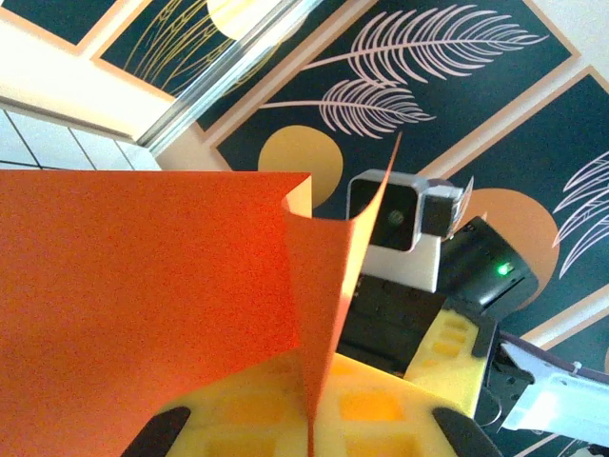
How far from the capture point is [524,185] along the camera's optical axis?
26.10 inches

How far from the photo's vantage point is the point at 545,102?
64.8cm

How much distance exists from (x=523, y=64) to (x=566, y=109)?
108mm

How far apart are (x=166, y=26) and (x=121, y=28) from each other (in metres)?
0.079

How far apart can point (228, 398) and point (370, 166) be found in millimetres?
697

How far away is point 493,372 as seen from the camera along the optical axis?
0.297 m

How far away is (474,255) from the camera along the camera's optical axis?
26.8 cm

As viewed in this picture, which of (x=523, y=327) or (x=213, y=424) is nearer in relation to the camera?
(x=213, y=424)

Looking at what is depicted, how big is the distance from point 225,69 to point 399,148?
1.269ft

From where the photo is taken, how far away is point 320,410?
0.209 feet

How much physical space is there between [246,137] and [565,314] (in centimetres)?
68.9

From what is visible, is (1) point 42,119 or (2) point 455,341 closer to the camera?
(2) point 455,341

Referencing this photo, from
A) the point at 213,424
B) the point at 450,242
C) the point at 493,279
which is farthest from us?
the point at 450,242

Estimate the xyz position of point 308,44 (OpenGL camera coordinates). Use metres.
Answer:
(0.012, 0.372, -0.748)

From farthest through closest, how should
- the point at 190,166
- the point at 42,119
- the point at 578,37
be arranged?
the point at 190,166 > the point at 578,37 > the point at 42,119

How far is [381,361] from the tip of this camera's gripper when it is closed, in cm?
13.6

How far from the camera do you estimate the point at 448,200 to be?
200 mm

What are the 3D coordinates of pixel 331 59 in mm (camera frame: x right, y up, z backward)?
(57, 337, -739)

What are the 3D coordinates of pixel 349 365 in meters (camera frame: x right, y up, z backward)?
(0.010, -0.029, -0.081)

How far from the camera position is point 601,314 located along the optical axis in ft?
2.112

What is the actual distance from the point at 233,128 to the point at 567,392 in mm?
707

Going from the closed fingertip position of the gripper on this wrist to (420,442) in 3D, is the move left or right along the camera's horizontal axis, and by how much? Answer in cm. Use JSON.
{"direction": "right", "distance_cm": 1.7}

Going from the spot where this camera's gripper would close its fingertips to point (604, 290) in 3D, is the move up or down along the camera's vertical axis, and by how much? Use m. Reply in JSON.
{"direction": "down", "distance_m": 0.069}

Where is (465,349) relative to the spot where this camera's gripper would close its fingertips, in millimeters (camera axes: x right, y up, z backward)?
(68, -17, -66)

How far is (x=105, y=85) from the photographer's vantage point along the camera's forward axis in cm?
63.1

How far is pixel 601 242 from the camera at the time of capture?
0.638 m

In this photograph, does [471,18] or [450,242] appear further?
[471,18]
